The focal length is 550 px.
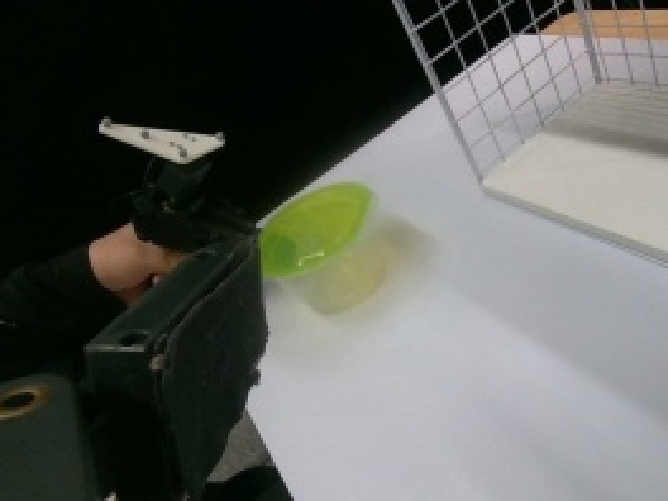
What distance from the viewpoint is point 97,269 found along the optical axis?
525mm

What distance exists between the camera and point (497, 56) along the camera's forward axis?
64.3cm

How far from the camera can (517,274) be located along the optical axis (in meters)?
0.365

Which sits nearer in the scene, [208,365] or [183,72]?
[208,365]

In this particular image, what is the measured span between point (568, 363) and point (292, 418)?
18.6 cm

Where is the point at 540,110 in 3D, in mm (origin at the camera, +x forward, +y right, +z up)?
(500, 196, 134)

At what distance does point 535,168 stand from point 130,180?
3.039 feet

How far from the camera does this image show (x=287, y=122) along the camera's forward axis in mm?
1215

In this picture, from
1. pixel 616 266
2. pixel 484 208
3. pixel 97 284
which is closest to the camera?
pixel 616 266

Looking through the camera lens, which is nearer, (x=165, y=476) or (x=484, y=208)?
(x=165, y=476)

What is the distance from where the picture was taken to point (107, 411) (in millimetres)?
70

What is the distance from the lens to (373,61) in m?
1.231

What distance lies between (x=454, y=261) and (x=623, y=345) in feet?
0.494

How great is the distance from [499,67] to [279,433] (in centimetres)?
47.6

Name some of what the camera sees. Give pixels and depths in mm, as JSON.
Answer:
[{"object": "tub", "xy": [322, 239], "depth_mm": 419}]

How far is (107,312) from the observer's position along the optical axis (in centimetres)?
54.5

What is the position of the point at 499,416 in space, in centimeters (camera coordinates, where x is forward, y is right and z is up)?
(29.4, 9.1, -9.1)

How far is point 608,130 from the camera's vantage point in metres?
0.404
